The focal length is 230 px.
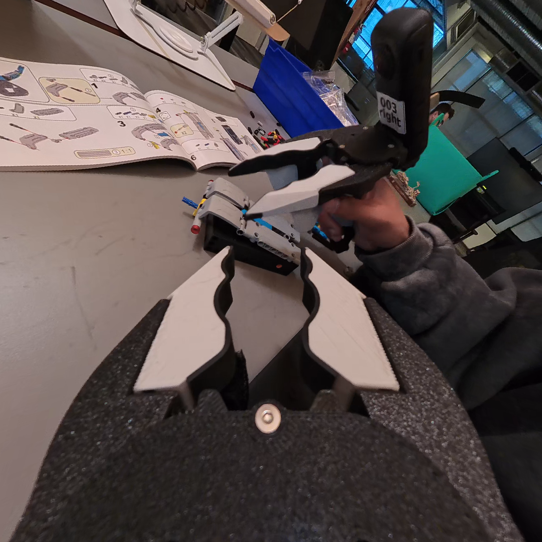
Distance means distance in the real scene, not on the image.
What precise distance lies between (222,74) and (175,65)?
138mm

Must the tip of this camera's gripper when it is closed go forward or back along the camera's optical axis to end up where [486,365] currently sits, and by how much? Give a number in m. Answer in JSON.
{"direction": "forward", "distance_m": 0.134}

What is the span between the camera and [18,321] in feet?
0.41

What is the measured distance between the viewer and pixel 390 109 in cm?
20.3

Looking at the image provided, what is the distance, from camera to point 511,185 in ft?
13.74

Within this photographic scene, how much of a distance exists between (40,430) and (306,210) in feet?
0.74

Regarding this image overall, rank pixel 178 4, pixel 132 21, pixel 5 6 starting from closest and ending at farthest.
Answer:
pixel 5 6, pixel 132 21, pixel 178 4

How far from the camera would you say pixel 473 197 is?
2.70m

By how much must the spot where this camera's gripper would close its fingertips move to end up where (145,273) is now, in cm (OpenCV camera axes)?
(-9.9, 1.6, 2.7)

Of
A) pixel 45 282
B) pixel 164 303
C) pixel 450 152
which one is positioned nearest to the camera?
pixel 164 303

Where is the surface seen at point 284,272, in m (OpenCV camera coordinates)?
(0.015, 0.002, 0.268)

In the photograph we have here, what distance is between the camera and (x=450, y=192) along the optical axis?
1178mm

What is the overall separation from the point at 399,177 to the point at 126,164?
1323 millimetres

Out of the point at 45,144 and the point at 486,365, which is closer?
the point at 45,144

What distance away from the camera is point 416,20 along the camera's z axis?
0.488ft

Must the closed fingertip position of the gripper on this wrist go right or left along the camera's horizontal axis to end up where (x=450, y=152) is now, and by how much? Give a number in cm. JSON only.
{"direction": "right", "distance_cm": 89.0}

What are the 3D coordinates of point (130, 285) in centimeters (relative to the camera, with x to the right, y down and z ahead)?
(-10.4, 1.1, 16.8)

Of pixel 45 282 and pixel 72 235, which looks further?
pixel 72 235

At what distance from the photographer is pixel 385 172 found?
0.661ft

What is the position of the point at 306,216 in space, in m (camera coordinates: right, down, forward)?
(0.035, -0.054, 0.225)

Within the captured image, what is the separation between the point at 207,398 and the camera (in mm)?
58

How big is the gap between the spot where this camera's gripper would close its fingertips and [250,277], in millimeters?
94

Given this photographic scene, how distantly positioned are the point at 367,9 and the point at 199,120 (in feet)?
15.68

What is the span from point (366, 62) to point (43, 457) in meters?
6.73

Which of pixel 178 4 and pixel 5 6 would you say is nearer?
pixel 5 6

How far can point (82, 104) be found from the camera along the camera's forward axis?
0.22 metres

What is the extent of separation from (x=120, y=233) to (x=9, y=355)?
101 millimetres
